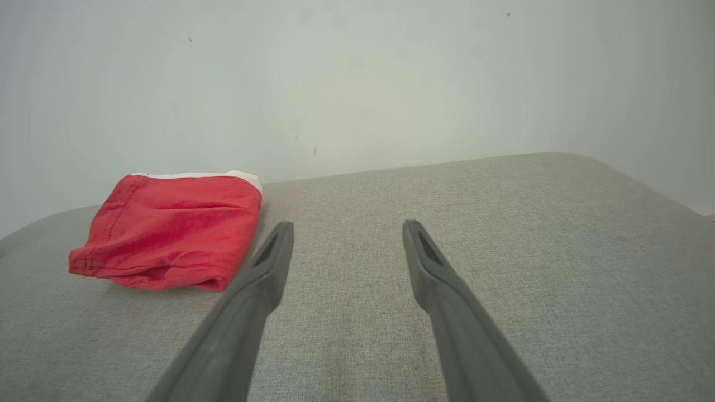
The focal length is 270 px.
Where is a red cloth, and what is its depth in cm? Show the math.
Pixel: (172, 228)
Endpoints: (89, 231), (253, 233)
Apparent size = sqrt((253 - 89)^2 + (233 - 231)^2) = 164 px
Physical size: about 15.9 cm
Distance = focal length * physical size / apparent size = 270 * 15.9 / 164 = 26.2 cm
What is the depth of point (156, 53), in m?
0.508
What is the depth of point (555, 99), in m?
0.520
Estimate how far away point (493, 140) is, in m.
0.566
